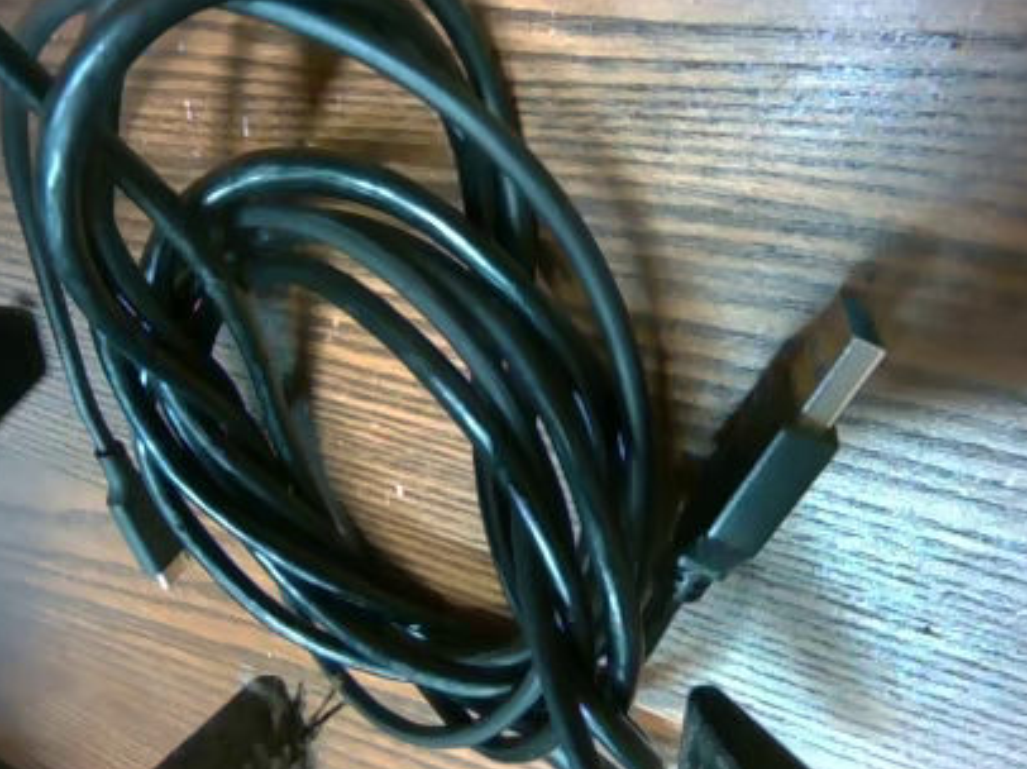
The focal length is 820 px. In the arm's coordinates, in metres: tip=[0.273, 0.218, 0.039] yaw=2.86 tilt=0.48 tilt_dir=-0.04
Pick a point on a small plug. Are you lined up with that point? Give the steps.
Small plug: at (777, 433)
Where the gripper would land: (587, 592)
Gap right in the image ≈ 0.019 m
Gap up in the image ≈ 0.027 m
Image right, in the arm's axes = (cos(yaw), sin(yaw)) = (cos(2.86), sin(2.86)) = (-0.961, 0.278)
Image up, in the arm's axes = (-sin(yaw), cos(yaw)) = (-0.278, -0.961)
Move = gap right * image right + gap up * image up = 0.019 * (-0.961, 0.278) + 0.027 * (-0.278, -0.961) = (-0.026, -0.021) m
Goal = tip + move = (0.273, 0.218) + (-0.026, -0.021) = (0.247, 0.197) m
Distance to move = sqrt((-0.026)^2 + (-0.021)^2) = 0.033 m
Lined up (within 0.02 m)? 0.033 >= 0.02, so no
